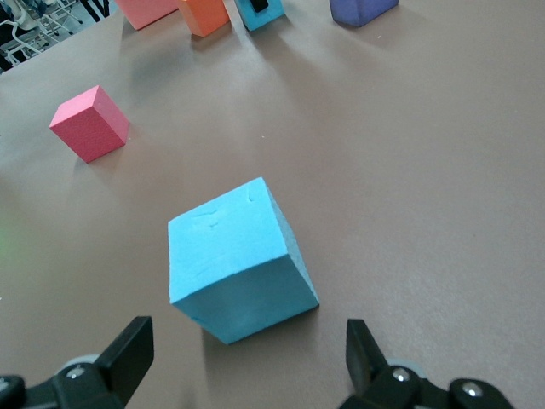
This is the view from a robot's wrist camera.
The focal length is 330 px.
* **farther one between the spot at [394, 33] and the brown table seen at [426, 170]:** The spot at [394, 33]
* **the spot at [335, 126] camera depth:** 11.7 in
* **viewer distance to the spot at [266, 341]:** 7.6 in
